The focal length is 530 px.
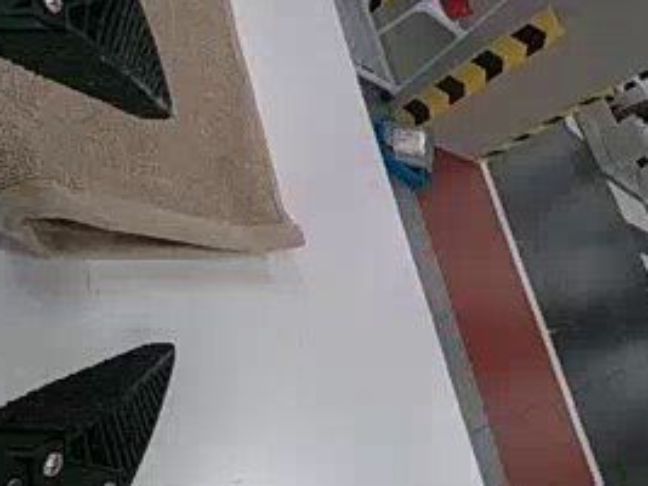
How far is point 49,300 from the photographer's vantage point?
0.234m

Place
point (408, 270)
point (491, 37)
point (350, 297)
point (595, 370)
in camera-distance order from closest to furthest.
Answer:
point (350, 297), point (408, 270), point (491, 37), point (595, 370)

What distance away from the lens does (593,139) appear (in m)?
6.094

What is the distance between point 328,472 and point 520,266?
109.75 inches

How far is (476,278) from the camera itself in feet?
7.817

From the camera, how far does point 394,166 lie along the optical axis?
2.139 meters

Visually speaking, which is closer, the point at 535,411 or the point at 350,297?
the point at 350,297

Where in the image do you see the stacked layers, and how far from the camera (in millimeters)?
(141,219), 250 millimeters

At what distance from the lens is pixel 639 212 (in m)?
6.668

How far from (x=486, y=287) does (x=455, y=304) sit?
365 millimetres

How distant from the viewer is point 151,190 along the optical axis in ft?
0.913

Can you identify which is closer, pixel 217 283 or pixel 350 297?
pixel 217 283

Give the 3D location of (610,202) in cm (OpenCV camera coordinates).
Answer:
(312.2, -43.5, 546.1)

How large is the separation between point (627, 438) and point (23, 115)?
3.578 meters

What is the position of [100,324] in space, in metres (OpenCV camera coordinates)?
(-0.099, 0.036, 0.245)

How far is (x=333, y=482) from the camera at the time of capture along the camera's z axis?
0.298m

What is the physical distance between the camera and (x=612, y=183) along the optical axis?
20.240ft

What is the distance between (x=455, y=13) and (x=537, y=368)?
1.663 metres
